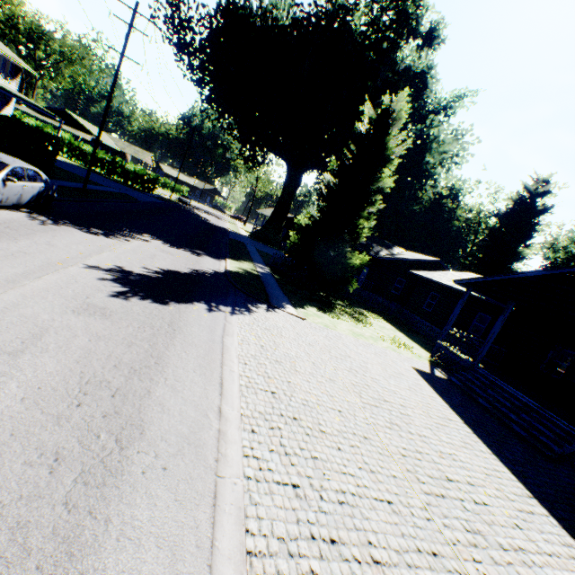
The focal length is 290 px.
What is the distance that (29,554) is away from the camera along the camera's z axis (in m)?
2.34

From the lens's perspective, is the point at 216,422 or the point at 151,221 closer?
the point at 216,422

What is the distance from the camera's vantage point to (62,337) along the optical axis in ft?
16.3

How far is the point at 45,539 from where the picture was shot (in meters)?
2.46

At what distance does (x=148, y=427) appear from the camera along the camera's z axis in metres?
3.97

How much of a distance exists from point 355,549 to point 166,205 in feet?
130

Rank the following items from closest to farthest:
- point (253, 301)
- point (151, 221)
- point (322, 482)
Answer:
point (322, 482) → point (253, 301) → point (151, 221)

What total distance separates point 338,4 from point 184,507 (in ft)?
165

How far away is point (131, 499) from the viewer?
3.03m

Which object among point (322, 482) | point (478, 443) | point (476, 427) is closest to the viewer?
point (322, 482)

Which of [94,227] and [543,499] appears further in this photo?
[94,227]

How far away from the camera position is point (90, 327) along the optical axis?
5.59 m

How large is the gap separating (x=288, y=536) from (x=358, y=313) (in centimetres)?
1775

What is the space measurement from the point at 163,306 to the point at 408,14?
51186mm

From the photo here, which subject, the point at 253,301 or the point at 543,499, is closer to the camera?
the point at 543,499

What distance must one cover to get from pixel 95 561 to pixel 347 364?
8.13m

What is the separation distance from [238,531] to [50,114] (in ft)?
146

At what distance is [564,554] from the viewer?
5.17 m

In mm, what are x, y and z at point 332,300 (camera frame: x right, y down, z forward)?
(3351, 962, 21234)

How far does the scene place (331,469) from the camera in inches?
182

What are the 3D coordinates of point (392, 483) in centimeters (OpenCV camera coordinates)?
(181, 340, 498)

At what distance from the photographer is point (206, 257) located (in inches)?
655

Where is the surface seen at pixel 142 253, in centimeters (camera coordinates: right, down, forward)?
(-595, -138, 1179)
